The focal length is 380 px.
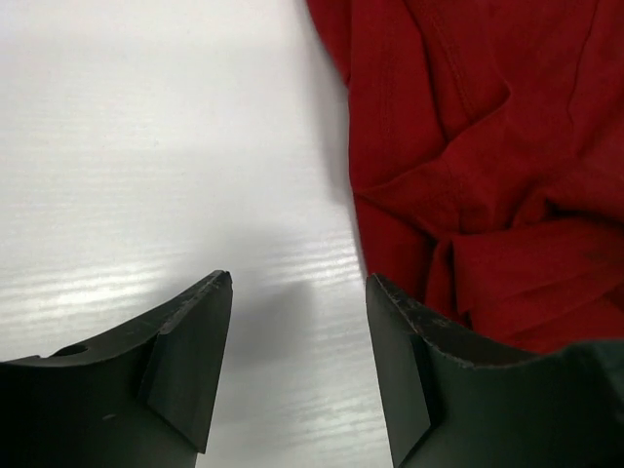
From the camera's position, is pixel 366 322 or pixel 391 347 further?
pixel 366 322

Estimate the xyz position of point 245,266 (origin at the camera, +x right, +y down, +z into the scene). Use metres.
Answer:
(-0.033, 0.013, 0.179)

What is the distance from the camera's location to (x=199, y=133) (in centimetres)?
18.0

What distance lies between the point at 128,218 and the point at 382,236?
4.64 inches

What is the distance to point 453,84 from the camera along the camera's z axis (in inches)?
7.41

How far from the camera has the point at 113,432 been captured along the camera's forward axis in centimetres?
6.4

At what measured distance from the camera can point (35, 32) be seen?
166mm

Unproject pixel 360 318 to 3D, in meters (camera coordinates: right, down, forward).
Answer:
(0.023, 0.039, 0.191)

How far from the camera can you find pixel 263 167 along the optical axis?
18.6cm

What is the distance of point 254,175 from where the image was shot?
185 mm

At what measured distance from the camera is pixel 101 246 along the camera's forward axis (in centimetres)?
16.4

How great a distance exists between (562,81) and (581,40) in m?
0.030

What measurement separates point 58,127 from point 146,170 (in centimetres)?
4.1

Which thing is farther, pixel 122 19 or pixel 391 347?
pixel 122 19

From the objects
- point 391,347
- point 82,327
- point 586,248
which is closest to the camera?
point 391,347

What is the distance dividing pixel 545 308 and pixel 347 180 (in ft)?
0.352

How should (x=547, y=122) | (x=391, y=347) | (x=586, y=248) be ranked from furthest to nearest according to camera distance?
1. (x=547, y=122)
2. (x=586, y=248)
3. (x=391, y=347)

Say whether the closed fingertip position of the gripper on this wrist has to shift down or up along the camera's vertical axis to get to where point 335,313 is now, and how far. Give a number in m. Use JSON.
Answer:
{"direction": "down", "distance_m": 0.020}

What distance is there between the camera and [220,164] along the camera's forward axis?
18.1 cm

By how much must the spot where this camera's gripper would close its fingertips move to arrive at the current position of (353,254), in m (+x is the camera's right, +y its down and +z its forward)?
(0.025, -0.008, 0.044)

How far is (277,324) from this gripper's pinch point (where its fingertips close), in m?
0.040

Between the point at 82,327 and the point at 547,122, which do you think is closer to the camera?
the point at 82,327

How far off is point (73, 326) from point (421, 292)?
0.511 feet

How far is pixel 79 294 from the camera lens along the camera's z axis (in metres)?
0.159

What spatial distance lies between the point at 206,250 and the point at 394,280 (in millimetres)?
91

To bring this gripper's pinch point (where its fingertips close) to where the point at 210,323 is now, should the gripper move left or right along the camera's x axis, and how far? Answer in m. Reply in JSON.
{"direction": "left", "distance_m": 0.026}

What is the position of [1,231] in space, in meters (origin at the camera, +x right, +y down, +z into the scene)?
(-0.128, -0.003, 0.155)
